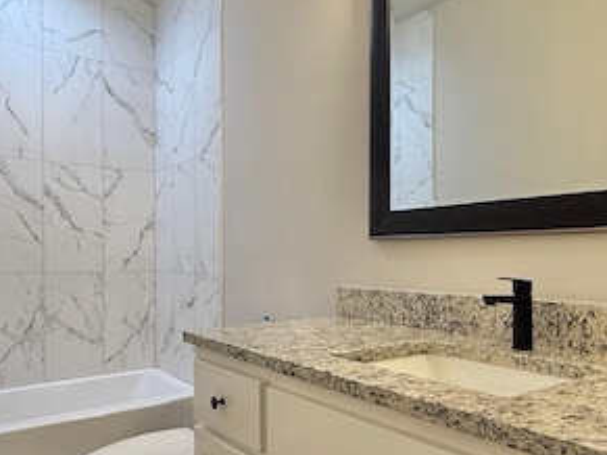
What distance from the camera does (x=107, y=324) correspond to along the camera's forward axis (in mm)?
3212

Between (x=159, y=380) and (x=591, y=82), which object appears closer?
(x=591, y=82)

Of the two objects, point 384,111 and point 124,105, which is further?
point 124,105

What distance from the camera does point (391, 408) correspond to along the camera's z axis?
833 millimetres

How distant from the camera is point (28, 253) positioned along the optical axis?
119 inches

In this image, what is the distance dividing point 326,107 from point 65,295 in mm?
1914

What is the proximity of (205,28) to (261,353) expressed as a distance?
6.77 feet

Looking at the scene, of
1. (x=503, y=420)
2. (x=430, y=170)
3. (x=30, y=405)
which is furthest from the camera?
(x=30, y=405)

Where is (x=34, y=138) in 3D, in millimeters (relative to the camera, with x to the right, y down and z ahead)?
(-1330, -433, 3062)

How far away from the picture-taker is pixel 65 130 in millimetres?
3154

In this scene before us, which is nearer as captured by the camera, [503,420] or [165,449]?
[503,420]

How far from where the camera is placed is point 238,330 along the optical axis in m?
1.51

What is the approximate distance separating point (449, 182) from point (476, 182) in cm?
9

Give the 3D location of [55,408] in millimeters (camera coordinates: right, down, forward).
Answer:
(-1227, 919, 2962)

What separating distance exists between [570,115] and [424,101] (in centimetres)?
45

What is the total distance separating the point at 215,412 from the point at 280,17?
1.50 m

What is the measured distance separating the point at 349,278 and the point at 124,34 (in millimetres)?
2254

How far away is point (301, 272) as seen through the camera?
2.05 metres

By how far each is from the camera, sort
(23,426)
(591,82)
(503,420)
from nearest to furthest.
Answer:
(503,420) → (591,82) → (23,426)

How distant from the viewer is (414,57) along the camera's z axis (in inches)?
63.1

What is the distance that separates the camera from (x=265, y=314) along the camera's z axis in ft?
7.43

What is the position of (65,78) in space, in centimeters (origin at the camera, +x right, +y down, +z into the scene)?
(-121, -76, 316)

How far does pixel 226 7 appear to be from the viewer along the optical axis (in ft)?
8.56
